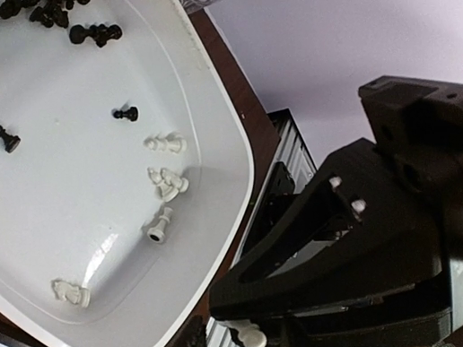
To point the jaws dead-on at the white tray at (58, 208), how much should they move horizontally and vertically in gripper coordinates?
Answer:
Left 15.8cm and down 3.4cm
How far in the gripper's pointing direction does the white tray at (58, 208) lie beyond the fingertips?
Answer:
About 12.7cm
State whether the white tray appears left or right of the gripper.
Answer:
Left
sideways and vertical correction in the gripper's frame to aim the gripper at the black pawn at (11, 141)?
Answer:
Left 18.0cm and up 3.1cm
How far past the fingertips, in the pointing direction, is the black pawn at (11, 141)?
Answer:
About 11.5cm
